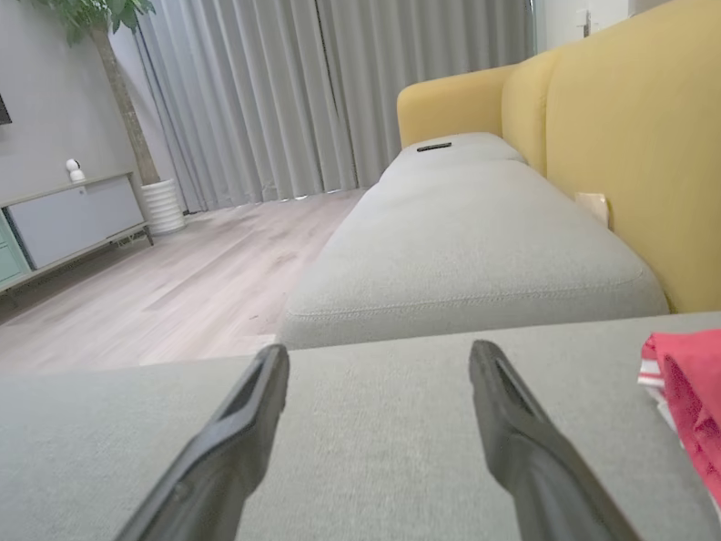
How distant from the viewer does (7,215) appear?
213.2 centimetres

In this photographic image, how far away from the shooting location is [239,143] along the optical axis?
3940mm

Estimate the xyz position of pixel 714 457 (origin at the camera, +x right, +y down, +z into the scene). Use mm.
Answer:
(170, 89, 198)

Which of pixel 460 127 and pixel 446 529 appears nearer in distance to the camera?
pixel 446 529

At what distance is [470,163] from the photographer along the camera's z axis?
1565mm

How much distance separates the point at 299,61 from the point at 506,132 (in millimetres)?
1965

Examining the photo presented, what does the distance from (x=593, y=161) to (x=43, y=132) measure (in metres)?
3.116

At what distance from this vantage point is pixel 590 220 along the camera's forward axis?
78.6 cm

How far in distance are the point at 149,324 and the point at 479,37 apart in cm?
301.2

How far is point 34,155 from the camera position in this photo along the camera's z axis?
2.745 metres

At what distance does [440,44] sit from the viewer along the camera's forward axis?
3.443 m

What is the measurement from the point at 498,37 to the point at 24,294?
3.483m

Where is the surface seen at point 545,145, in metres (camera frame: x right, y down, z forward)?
(0.630, -0.423, 1.558)

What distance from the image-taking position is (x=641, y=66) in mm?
717

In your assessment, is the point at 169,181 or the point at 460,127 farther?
the point at 169,181

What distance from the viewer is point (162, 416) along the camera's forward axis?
376 millimetres

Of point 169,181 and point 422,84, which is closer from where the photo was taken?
point 422,84
